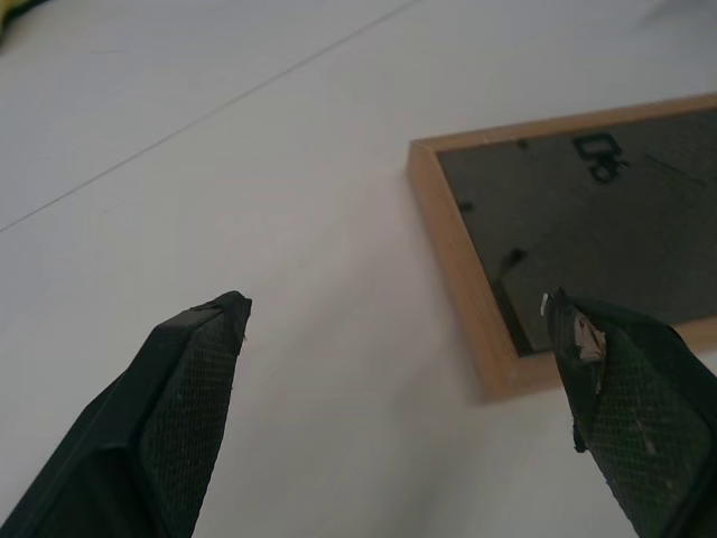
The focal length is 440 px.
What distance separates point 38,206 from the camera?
21.3 centimetres

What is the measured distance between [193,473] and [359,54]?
0.801 feet

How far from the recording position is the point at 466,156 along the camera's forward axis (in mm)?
187

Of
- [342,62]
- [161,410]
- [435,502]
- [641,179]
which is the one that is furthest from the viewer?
[342,62]

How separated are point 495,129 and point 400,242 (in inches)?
2.57

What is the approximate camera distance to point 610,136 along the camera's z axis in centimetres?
19.3

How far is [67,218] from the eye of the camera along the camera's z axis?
0.689ft

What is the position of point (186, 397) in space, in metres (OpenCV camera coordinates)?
(-0.027, 0.020, 0.068)

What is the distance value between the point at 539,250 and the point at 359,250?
0.073m

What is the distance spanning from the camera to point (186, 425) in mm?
68

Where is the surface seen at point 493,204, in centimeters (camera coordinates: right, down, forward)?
(5.3, -2.6, 17.5)

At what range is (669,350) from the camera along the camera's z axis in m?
0.068

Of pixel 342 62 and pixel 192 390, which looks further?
pixel 342 62

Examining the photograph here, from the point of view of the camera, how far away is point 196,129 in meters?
0.235

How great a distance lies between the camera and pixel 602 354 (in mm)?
77

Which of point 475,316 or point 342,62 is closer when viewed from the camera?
point 475,316

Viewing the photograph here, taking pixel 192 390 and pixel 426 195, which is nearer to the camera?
pixel 192 390

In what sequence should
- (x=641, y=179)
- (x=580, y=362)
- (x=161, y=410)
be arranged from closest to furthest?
(x=161, y=410)
(x=580, y=362)
(x=641, y=179)

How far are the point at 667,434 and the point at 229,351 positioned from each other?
77 millimetres

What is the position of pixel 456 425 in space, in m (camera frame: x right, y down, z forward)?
(0.034, 0.053, 0.152)

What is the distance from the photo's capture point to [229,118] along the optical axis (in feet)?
0.779

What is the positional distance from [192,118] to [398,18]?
0.137 metres

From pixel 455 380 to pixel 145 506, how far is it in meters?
0.122
